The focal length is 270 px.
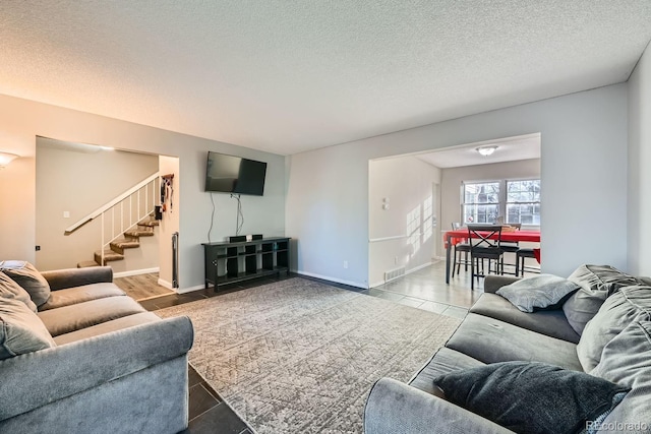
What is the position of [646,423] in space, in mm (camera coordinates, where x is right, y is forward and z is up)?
(718, 602, -462)

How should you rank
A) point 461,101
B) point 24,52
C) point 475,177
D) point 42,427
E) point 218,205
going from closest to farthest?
1. point 42,427
2. point 24,52
3. point 461,101
4. point 218,205
5. point 475,177

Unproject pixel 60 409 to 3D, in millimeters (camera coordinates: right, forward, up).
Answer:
(-1146, 1163, -831)

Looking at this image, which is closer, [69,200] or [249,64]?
[249,64]

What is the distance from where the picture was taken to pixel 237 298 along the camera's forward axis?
385 centimetres

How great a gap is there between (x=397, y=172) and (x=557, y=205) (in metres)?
2.79

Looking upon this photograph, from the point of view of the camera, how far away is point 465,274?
5.36m

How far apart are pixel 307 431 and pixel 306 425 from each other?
0.05 metres

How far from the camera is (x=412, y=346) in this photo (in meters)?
2.47

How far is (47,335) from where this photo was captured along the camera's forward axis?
136 centimetres

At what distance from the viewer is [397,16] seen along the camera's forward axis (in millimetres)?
1652

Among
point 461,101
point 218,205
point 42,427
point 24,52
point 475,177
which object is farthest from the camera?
point 475,177

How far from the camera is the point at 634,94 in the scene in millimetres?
2270

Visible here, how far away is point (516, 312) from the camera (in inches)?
78.8

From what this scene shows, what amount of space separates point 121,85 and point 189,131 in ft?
4.78

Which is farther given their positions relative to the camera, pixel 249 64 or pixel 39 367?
pixel 249 64

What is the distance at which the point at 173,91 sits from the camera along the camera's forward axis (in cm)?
268

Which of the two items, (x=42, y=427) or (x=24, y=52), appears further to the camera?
(x=24, y=52)

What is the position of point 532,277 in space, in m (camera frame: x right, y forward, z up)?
(1.75, 2.28, -0.52)

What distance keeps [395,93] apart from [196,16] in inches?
72.1

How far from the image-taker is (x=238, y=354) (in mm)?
2330

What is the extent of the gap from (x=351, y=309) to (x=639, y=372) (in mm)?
2776

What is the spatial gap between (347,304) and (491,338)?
2180mm
